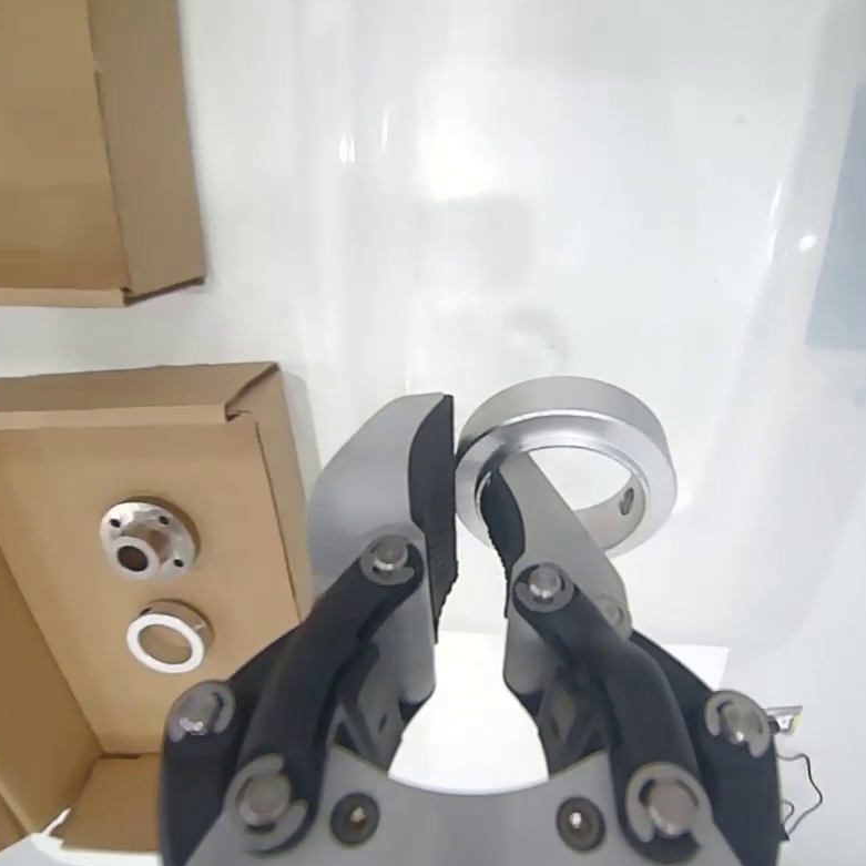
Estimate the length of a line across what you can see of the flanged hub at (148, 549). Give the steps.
True size ~ 4.6 cm
Endpoints: (148, 499), (148, 579)
Apparent size = 579 - 499 = 80 px
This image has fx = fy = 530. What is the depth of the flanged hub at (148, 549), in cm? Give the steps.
Distance from the camera = focal length * true size / apparent size = 530 * 4.6 / 80 = 30.5 cm
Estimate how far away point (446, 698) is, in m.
0.360
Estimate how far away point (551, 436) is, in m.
0.117
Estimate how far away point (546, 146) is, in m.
0.232
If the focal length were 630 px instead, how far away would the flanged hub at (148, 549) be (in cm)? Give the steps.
Distance from the camera = focal length * true size / apparent size = 630 * 4.6 / 80 = 36.2 cm
